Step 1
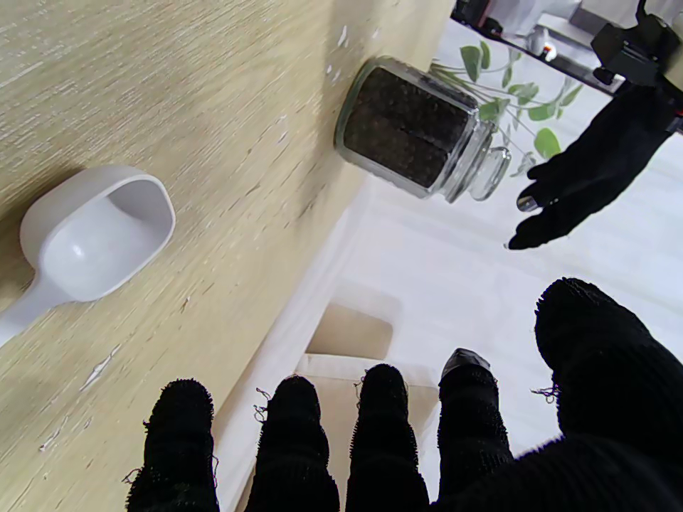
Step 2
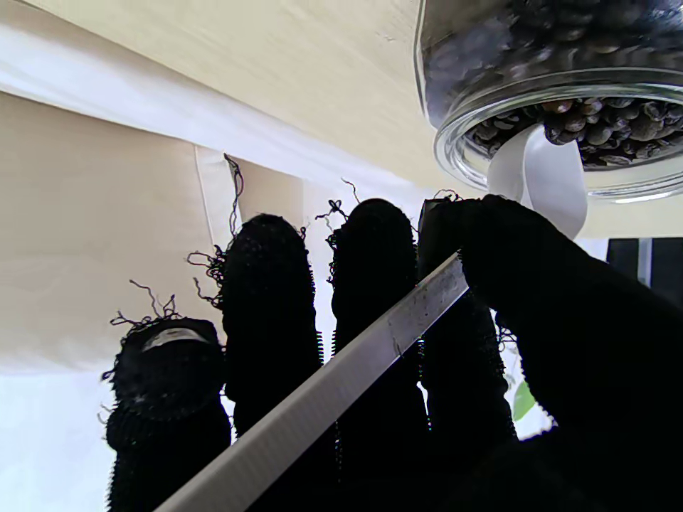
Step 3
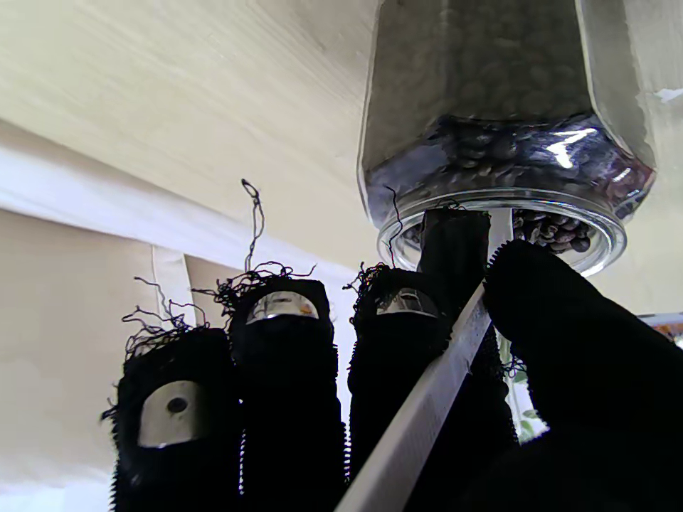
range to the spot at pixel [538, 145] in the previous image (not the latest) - 4.9 inches
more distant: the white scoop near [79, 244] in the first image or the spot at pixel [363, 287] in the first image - The spot at pixel [363, 287] in the first image
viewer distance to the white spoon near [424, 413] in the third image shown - 2.7 inches
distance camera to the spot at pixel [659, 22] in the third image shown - 7.5 inches
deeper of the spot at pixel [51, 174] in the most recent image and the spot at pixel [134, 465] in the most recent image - The spot at pixel [51, 174] in the most recent image
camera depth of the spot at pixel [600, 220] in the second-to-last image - 24.7 inches
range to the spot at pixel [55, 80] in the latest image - 11.8 inches
